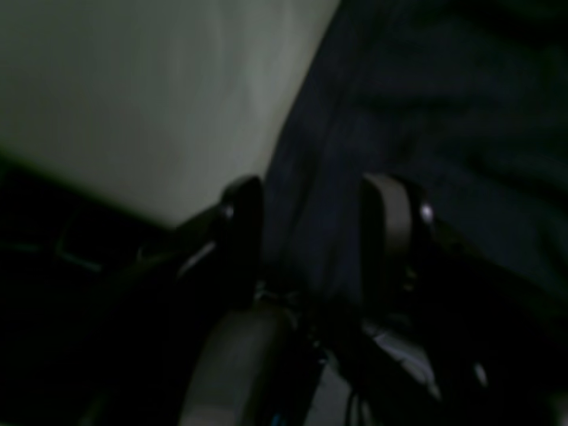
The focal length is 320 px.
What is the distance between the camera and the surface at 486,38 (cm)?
17.5
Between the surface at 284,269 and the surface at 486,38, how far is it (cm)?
17.4
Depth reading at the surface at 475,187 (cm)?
18.1
